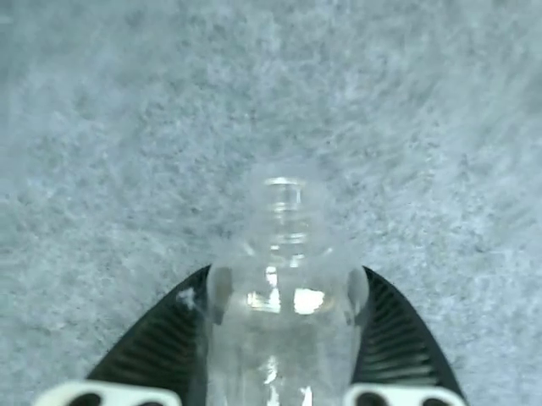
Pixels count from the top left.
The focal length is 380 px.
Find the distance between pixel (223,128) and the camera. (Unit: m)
Close to 0.114 m.
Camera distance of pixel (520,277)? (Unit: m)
The camera is 0.129 m from pixel (520,277).
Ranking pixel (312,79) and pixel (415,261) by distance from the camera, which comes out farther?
Pixel (415,261) is the farther one.
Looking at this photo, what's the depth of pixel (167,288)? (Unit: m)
I'd estimate 0.138 m.
